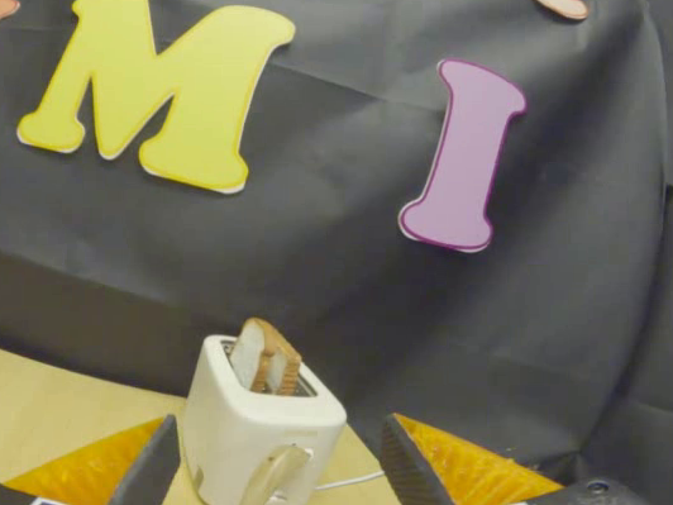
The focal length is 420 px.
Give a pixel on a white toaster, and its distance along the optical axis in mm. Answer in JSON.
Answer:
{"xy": [259, 424], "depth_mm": 310}

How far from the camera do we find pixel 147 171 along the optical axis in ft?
1.64

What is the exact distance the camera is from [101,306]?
19.58 inches

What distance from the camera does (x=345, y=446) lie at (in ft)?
1.85

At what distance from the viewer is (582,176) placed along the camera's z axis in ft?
2.00

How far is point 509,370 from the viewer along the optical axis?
61.9 cm

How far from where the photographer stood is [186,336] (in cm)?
53.6

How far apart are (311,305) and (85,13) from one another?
0.63 m

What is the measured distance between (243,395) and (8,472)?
26.7cm

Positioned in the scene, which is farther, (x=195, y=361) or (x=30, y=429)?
(x=195, y=361)

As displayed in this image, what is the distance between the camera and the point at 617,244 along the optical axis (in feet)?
2.05

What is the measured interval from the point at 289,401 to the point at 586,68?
2.555 feet

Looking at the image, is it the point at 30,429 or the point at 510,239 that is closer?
the point at 30,429

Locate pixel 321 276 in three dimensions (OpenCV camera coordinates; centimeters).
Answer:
(-1.9, 3.6, 56.2)

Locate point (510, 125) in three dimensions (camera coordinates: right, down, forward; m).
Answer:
(0.269, -0.217, 0.571)

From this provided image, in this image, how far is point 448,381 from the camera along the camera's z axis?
0.62 metres

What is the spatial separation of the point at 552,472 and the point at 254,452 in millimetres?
648

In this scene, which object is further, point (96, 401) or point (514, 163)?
point (514, 163)
